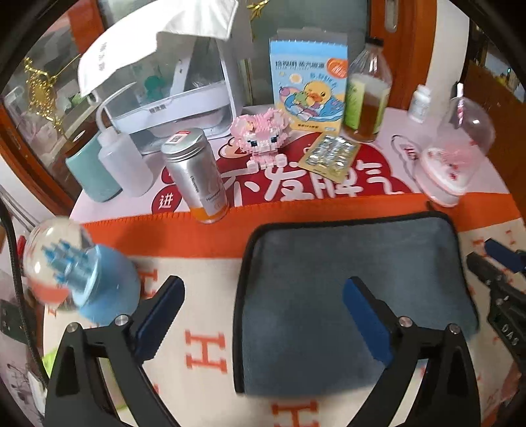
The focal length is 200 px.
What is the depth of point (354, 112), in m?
0.280
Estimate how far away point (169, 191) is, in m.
0.302
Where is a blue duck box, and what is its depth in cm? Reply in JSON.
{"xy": [309, 85], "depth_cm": 26.5}
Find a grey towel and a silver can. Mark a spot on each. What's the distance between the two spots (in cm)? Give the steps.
Grey towel: pixel (340, 252), depth: about 20.9 cm
Silver can: pixel (197, 177), depth: about 20.1 cm
Difference in the image plane: about 17.2 cm
Depth difference = 20.9 - 20.1 = 0.8 cm
Distance = sqrt(difference in the image plane^2 + depth difference^2) = sqrt(17.2^2 + 0.8^2) = 17.2 cm
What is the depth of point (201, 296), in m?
0.209
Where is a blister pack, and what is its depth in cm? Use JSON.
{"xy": [332, 156], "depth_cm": 29.5}
